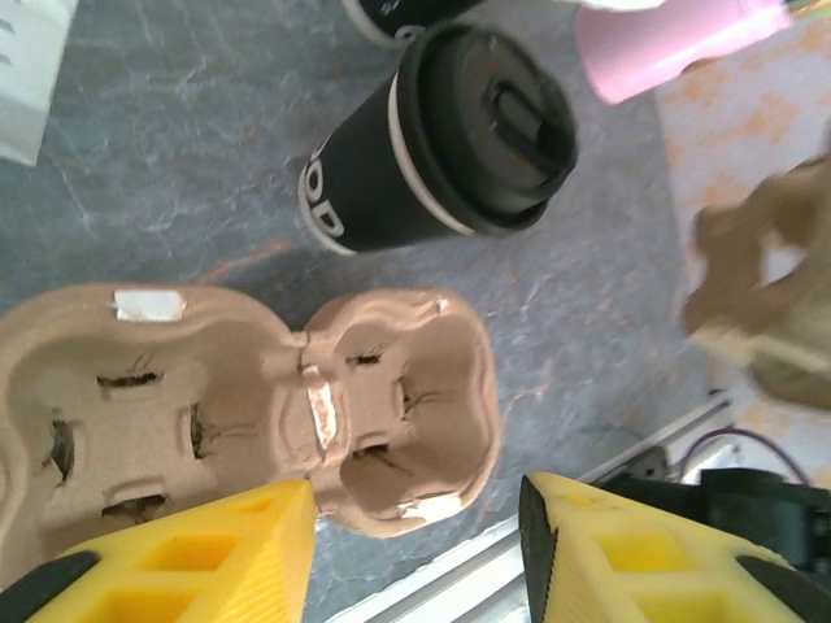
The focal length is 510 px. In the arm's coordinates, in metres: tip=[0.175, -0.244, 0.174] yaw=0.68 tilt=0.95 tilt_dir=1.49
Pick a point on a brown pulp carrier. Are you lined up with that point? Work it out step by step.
Brown pulp carrier: at (260, 404)
Going straight down, the gripper lands at: (169, 454)
Gap right in the picture ≈ 0.023 m
Gap up in the picture ≈ 0.019 m
Picture right, in the arm's axes = (cos(yaw), sin(yaw)) = (cos(0.68), sin(0.68)) = (0.778, 0.629)
Picture up, in the arm's axes = (-sin(yaw), cos(yaw)) = (-0.629, 0.778)
Move = gap right × picture right + gap up × picture up = 0.023 × (0.778, 0.629) + 0.019 × (-0.629, 0.778) = (0.006, 0.029) m
Target = tip + move = (0.175, -0.244) + (0.006, 0.029) = (0.181, -0.215) m
Distance to move = √(0.006² + 0.029²) = 0.030 m
Lined up (within 0.02 m)? 0.030 ≥ 0.02, so no
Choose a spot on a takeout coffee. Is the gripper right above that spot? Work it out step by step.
Takeout coffee: at (448, 143)
Going straight down, the gripper lands at: (169, 454)
Gap right in the picture ≈ 0.058 m
Gap up in the picture ≈ 0.110 m
Picture right, in the arm's axes = (cos(yaw), sin(yaw)) = (cos(0.68), sin(0.68)) = (0.778, 0.629)
Picture up, in the arm's axes = (-sin(yaw), cos(yaw)) = (-0.629, 0.778)
Move = gap right × picture right + gap up × picture up = 0.058 × (0.778, 0.629) + 0.110 × (-0.629, 0.778) = (-0.024, 0.122) m
Target = tip + move = (0.175, -0.244) + (-0.024, 0.122) = (0.151, -0.122) m
Distance to move = √((-0.024)² + 0.122²) = 0.124 m
Lined up (within 0.02 m)? 0.124 ≥ 0.02, so no
